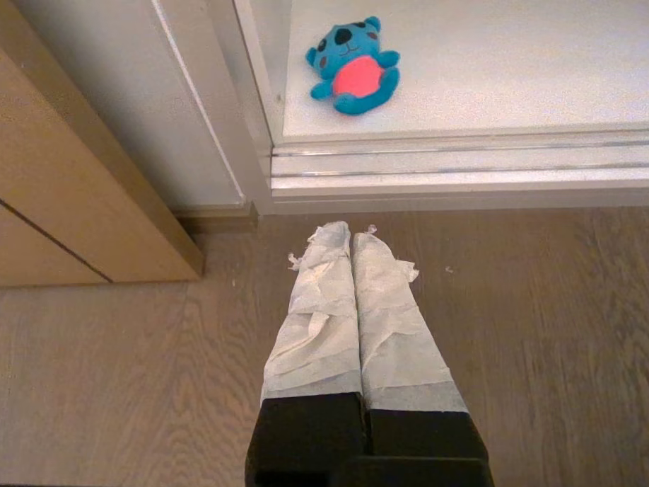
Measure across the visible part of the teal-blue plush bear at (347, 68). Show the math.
Physical span ≈ 12.7 cm
Endpoints: (320, 76), (398, 56)
Span in pixels = √((398 - 320)² + (76 - 56)²) = 81 px
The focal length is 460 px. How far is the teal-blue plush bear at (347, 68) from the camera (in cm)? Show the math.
Distance from the camera = focal length × physical span / span in pixels = 460 × 12.7 / 81 = 72.1 cm
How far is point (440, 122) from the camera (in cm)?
74.1
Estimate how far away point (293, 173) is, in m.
0.75
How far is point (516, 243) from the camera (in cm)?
72.8
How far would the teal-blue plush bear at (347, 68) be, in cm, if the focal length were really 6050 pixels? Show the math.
Distance from the camera = focal length × physical span / span in pixels = 6050 × 12.7 / 81 = 948.6 cm
